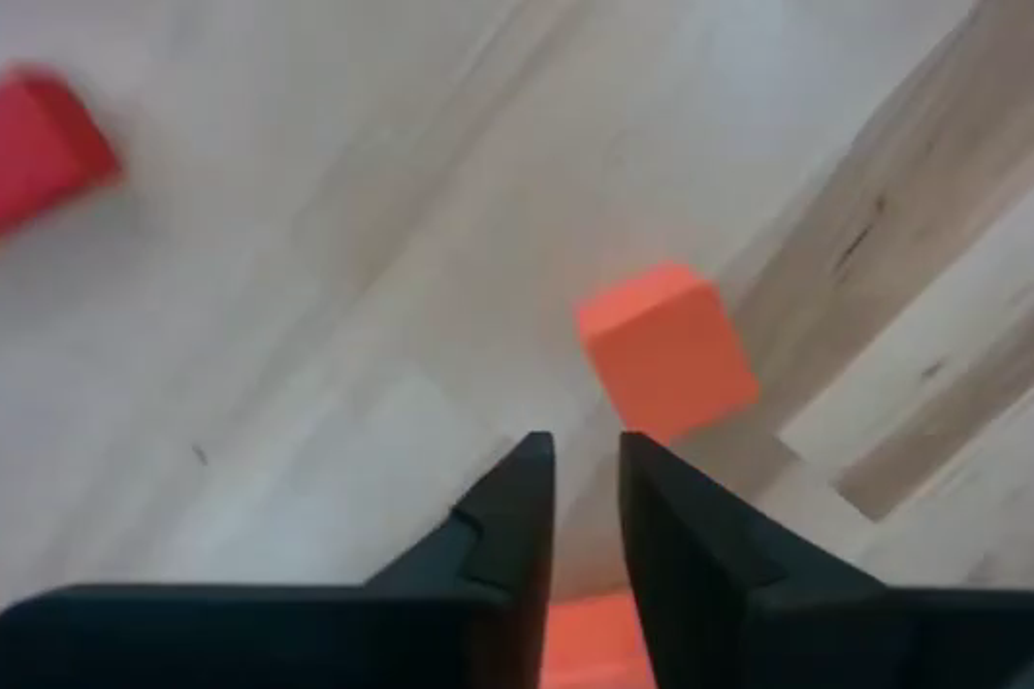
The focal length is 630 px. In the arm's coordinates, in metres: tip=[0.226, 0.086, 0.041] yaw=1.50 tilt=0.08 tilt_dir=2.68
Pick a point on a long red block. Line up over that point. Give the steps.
Long red block: at (14, 152)
Spot straight below the gripper: (570, 368)
Error right in the picture ~ -0.119 m
Error up in the picture ~ 0.054 m
Picture right, in the arm's axes = (cos(yaw), sin(yaw)) = (cos(1.50), sin(1.50)) = (0.071, 0.997)
Picture up, in the arm's axes = (-sin(yaw), cos(yaw)) = (-0.997, 0.071)
Move = error right * picture right + error up * picture up = -0.119 * (0.071, 0.997) + 0.054 * (-0.997, 0.071) = (-0.062, -0.115) m
Goal = tip + move = (0.226, 0.086) + (-0.062, -0.115) = (0.164, -0.029) m
Distance to move = sqrt((-0.062)**2 + (-0.115)**2) = 0.131 m
Lined up before the move (within 0.02 m)? 0.131 >= 0.02, so no
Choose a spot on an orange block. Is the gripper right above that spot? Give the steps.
Orange block: at (660, 338)
Spot straight below the gripper: (570, 368)
Error right in the picture ~ 0.017 m
Error up in the picture ~ 0.014 m
Picture right, in the arm's axes = (cos(yaw), sin(yaw)) = (cos(1.50), sin(1.50)) = (0.071, 0.997)
Picture up, in the arm's axes = (-sin(yaw), cos(yaw)) = (-0.997, 0.071)
Move = error right * picture right + error up * picture up = 0.017 * (0.071, 0.997) + 0.014 * (-0.997, 0.071) = (-0.013, 0.018) m
Goal = tip + move = (0.226, 0.086) + (-0.013, 0.018) = (0.213, 0.104) m
Distance to move = sqrt((-0.013)**2 + 0.018**2) = 0.022 m
Lined up (within 0.02 m)? 0.022 >= 0.02, so no
